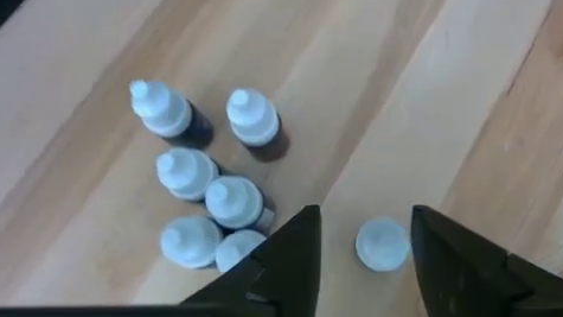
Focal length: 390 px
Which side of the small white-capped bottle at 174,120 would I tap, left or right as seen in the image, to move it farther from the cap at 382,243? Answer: right
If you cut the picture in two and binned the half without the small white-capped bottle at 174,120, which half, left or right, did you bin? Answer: right
